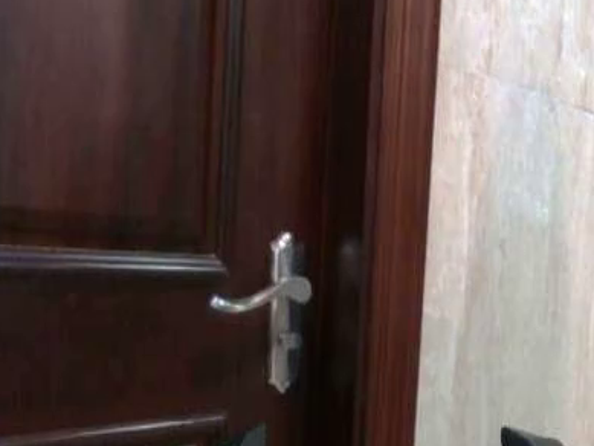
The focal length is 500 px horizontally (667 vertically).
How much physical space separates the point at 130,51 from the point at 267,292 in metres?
0.24

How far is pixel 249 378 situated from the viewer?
62.0 cm

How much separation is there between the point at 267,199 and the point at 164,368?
192 mm

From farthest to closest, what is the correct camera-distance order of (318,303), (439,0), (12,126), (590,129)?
(590,129) → (318,303) → (439,0) → (12,126)

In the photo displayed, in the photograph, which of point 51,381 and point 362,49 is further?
point 362,49

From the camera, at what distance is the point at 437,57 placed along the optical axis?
0.58m

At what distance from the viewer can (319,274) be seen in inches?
25.32

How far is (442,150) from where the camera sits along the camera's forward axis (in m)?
0.61

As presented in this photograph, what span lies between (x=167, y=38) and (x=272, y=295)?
24.0 cm

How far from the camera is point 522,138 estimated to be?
671mm

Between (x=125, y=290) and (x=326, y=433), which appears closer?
(x=125, y=290)

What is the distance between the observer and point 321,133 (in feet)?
2.13

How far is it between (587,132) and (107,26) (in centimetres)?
66.9

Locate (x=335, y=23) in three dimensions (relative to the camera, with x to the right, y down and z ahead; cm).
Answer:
(5.1, -18.9, 64.2)

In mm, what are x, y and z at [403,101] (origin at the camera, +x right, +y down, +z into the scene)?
(124, -104, 565)

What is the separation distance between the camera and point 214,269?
23.60 inches

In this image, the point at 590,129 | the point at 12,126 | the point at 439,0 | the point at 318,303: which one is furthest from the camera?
the point at 590,129

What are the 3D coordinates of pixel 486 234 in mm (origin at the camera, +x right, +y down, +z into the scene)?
(259, 11, 650)

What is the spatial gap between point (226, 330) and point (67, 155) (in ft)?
0.72

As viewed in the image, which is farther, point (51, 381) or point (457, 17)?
point (457, 17)

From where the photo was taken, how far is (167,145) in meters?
0.58

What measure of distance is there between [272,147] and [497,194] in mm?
307

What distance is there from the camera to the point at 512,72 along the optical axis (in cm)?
65.9
